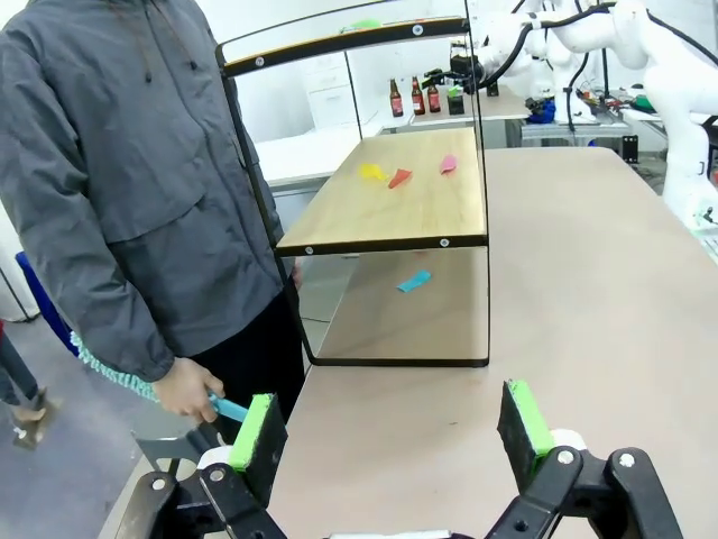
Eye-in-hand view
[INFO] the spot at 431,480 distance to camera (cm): 32
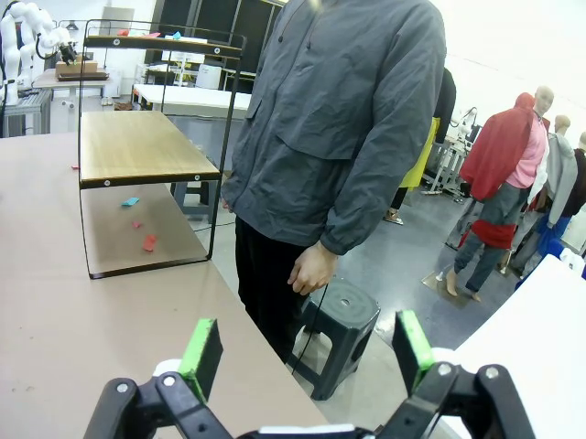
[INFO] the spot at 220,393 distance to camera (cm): 34
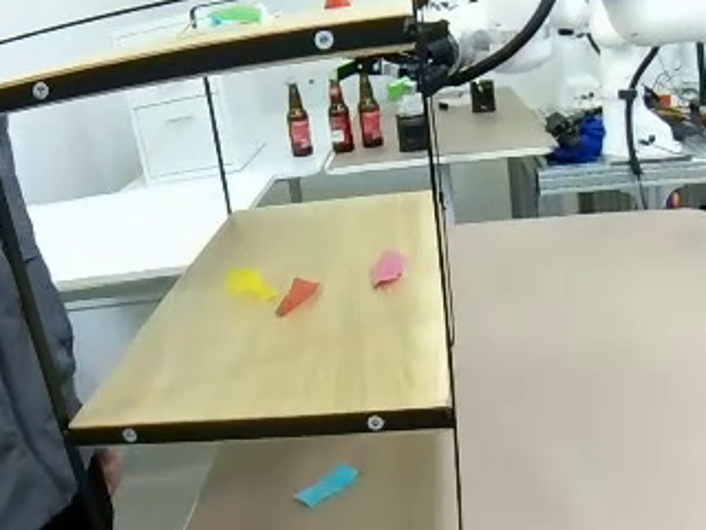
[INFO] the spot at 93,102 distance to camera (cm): 252
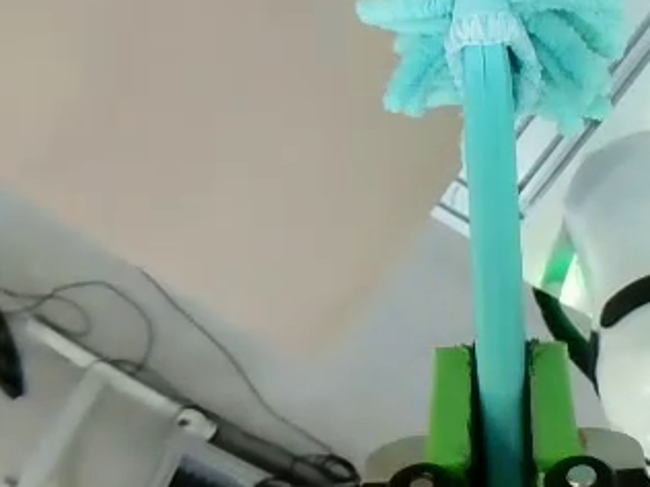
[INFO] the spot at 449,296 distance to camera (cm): 158
